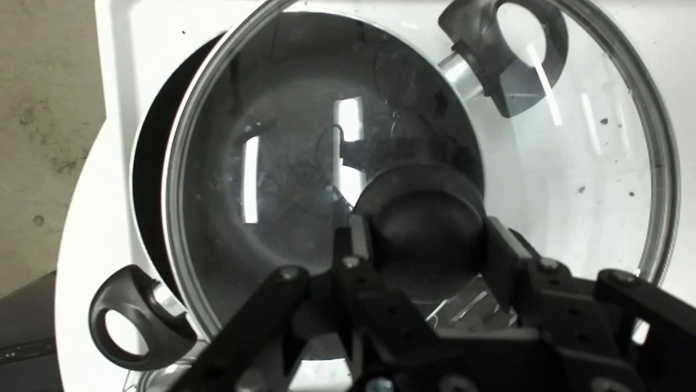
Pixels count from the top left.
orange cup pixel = no orange cup in this image
